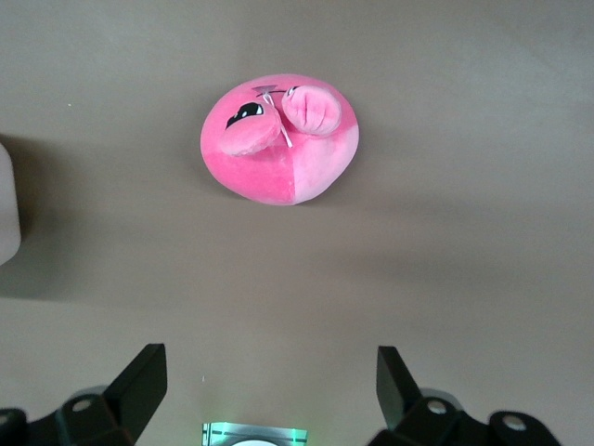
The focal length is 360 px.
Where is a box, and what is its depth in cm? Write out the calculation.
Position in the image: (7, 209)
Edges: (10, 158), (10, 258)
Size in the image = 258 - 158 = 100 px
Real size ≈ 14.3 cm
Distance = focal length · real size / size in the image = 360 · 14.3 / 100 = 51.5 cm
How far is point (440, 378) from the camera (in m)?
0.63
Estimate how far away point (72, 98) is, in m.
0.48
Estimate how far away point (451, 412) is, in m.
0.10
